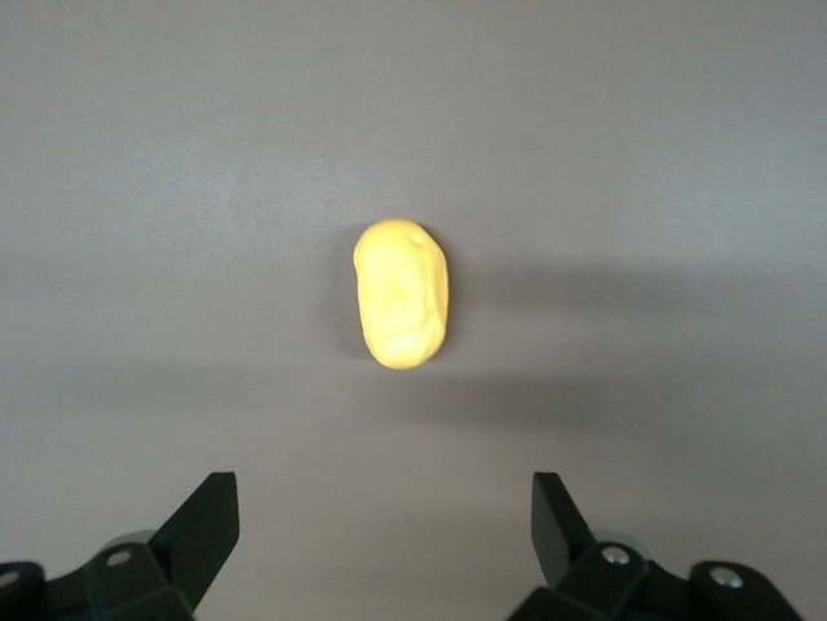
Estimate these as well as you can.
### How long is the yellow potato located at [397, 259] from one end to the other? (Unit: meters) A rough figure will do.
I'd say 0.09 m.

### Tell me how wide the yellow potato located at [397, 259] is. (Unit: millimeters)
It's about 54 mm across.

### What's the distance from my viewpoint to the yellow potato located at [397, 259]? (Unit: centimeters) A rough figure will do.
I'd estimate 29 cm.

